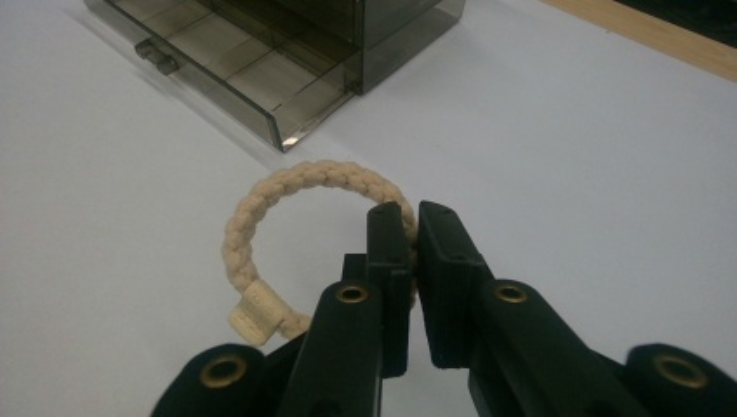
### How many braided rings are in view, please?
One

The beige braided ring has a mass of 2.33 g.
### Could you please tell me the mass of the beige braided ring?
2.33 g

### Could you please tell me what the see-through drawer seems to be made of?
Tinted clear plastic

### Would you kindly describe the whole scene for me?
A black two-fingered gripper reaches over a white surface, with its fingers at the edge of a beige braided ring. Behind the ring is a smoky, see-through container with a drawer pulled open. A strip of light wood-coloured material is visible in the top right corner.

### What's the camera's distance to the white table at (564, 157) (mm)? Digits only.
244

